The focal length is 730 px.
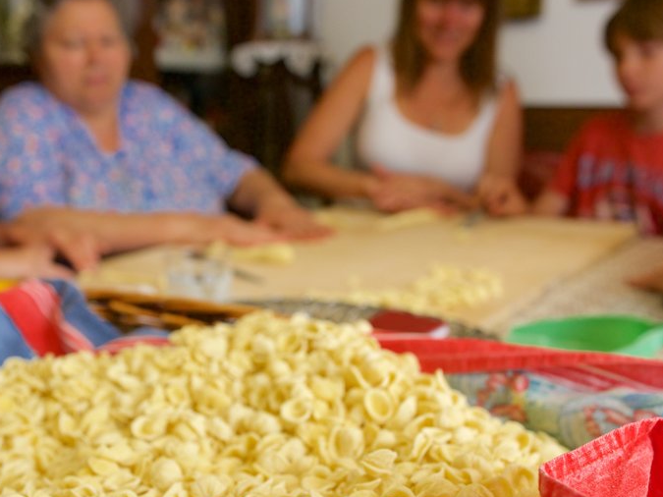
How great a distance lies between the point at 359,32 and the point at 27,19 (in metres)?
2.10

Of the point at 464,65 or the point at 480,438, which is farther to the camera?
the point at 464,65

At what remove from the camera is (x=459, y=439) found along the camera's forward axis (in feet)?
1.52

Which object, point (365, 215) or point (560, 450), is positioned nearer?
point (560, 450)

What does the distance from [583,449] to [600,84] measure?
9.57 feet

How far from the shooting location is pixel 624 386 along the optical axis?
545mm

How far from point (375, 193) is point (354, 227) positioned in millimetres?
293

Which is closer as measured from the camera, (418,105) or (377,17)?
(418,105)

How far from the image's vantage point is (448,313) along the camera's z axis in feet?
3.38

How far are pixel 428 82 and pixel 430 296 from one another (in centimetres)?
140

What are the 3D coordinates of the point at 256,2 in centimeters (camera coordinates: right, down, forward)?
(-36, -117, 347)

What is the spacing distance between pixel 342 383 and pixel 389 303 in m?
0.49

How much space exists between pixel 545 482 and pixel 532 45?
3066 mm

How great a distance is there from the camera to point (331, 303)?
766 mm

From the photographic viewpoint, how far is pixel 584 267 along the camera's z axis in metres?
1.34

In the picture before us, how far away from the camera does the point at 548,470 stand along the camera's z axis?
30 centimetres

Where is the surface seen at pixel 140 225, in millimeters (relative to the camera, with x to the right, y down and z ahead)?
(-401, -49, 1512)

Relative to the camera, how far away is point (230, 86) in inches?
135

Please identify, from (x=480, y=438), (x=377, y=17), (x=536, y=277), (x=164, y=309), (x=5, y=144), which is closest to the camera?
(x=480, y=438)

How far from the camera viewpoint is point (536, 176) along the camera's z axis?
9.12ft

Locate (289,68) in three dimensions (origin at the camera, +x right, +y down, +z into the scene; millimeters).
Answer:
(-193, -818, 3320)

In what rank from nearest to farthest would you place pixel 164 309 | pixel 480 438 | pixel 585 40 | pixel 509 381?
pixel 480 438 → pixel 509 381 → pixel 164 309 → pixel 585 40

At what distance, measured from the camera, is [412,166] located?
2.32 metres
